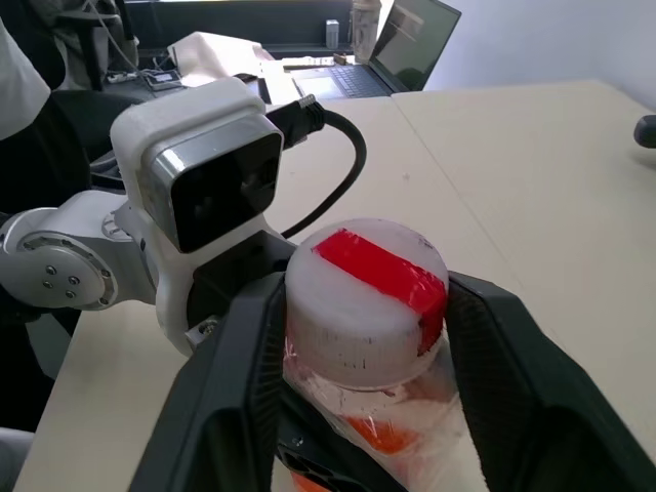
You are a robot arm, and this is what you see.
Query: Which of the surface at (392, 465) and the surface at (131, 276) is at the front, depth-wise?
Result: surface at (392, 465)
Query: distance camera the surface at (424, 395)
[mm] Digits only.
Result: 107
Query: Would you say the surface at (406, 410) sits under 200 millimeters away from the camera? Return a boolean.
Result: true
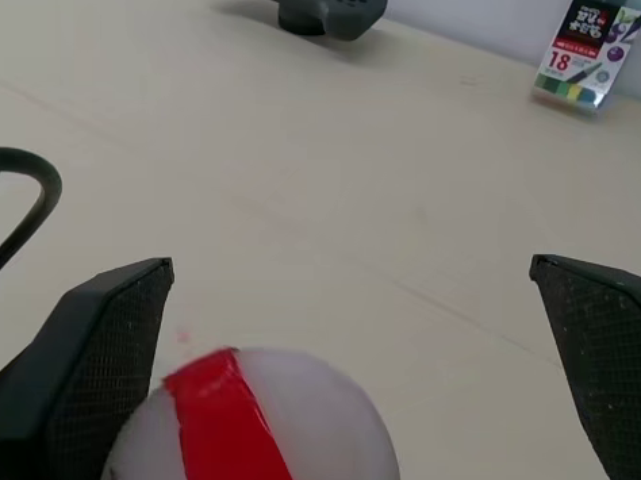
Query: Which of the surface at (14, 154) and the surface at (89, 391) is at the front, depth-wise?
Result: surface at (89, 391)
Query: distance camera the surface at (434, 304)
[mm] Digits only.
Result: 326
Query: Would you say the surface at (492, 46) sits under 2000 millimeters away from the camera? Return a boolean.
Result: true
